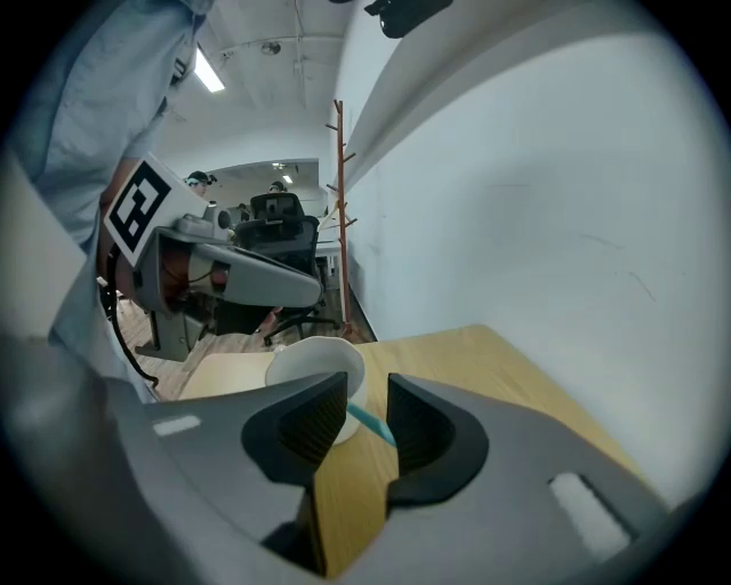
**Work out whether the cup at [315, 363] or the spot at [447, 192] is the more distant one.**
Checking the cup at [315, 363] against the spot at [447, 192], the farther from the camera turns out to be the spot at [447, 192].

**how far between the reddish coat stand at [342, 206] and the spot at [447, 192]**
The vector from the reddish coat stand at [342, 206] to the spot at [447, 192] has a length of 69.1 centimeters.

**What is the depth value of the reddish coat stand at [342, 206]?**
The distance from the camera to the reddish coat stand at [342, 206] comes out to 96.6 centimeters.

